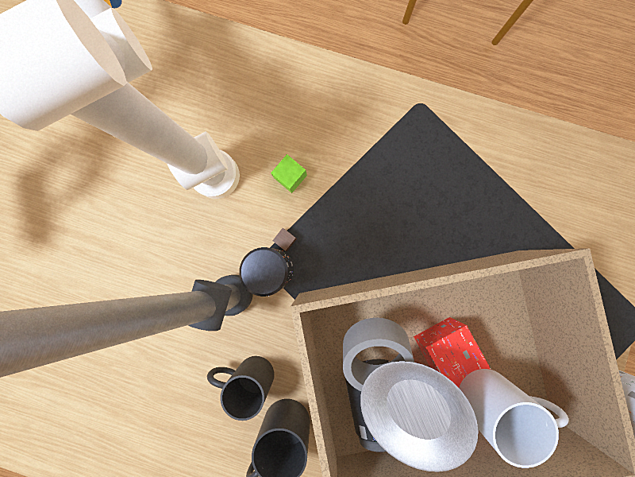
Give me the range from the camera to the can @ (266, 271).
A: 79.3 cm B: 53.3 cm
B
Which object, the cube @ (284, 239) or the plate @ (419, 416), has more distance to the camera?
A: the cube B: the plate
A
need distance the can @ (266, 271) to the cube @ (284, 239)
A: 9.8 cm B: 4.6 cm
A
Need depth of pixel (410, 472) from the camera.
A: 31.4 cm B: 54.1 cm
B
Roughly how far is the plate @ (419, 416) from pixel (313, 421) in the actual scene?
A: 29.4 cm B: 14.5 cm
B
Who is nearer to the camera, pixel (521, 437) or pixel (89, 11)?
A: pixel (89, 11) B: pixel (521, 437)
A
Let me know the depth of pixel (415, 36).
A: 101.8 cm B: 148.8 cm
B
